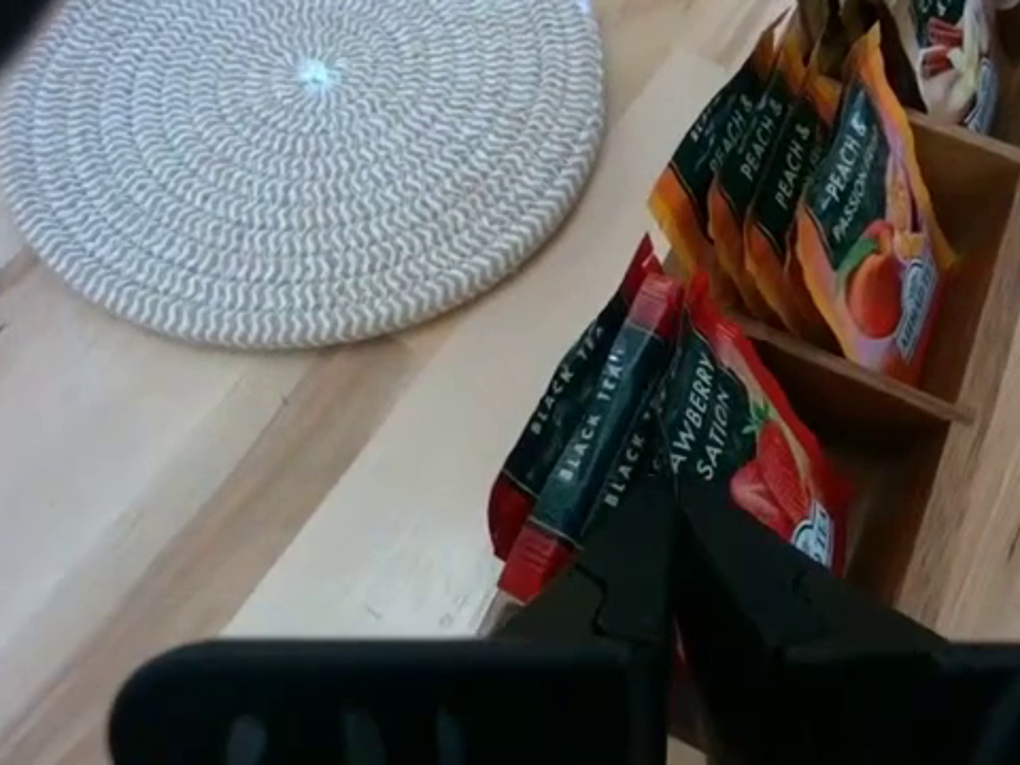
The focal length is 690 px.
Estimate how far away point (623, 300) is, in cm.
13.0
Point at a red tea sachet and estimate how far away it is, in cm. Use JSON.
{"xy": [549, 432], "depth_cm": 11.9}
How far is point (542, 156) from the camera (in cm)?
21.8
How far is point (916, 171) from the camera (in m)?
0.18
